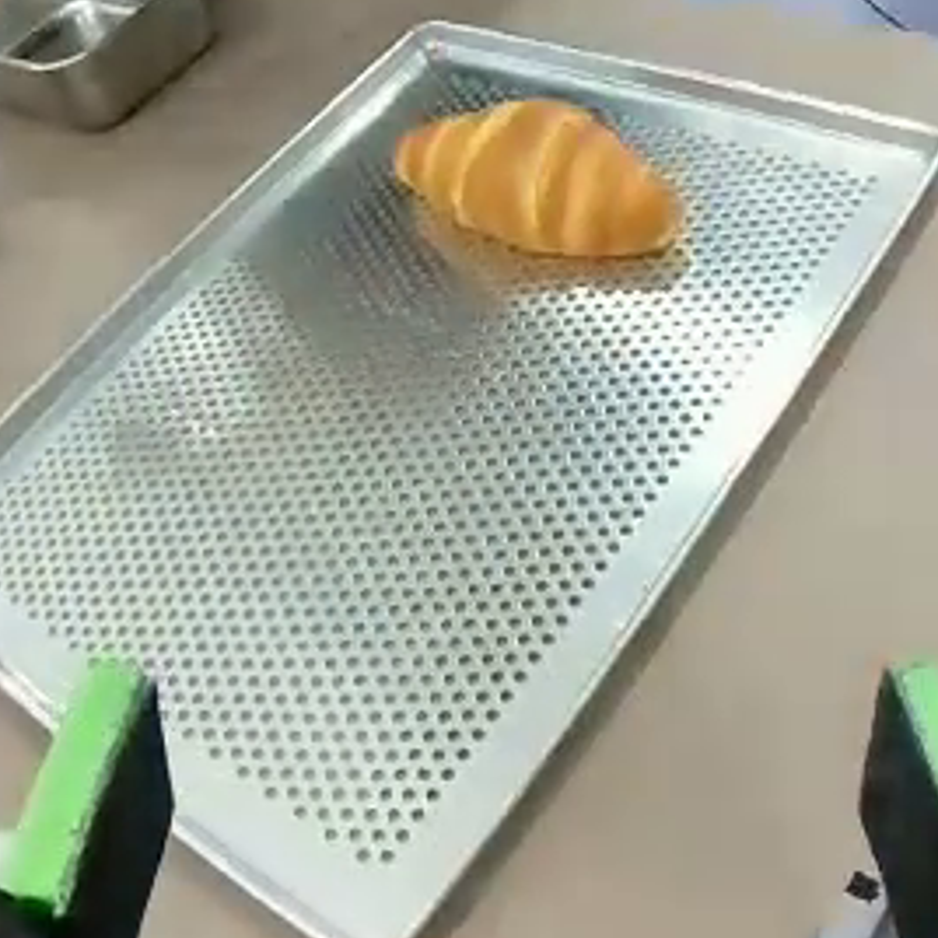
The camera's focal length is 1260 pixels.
distance from camera to the bread at (526, 173)? (in cm) Around 52.1 centimeters
Measure the width of the bread at (526, 173) from the image. (in cm) Around 6.4 centimeters
How far is the perforated metal tray from me, looking through this camera? (in cm) Around 48.5 centimeters
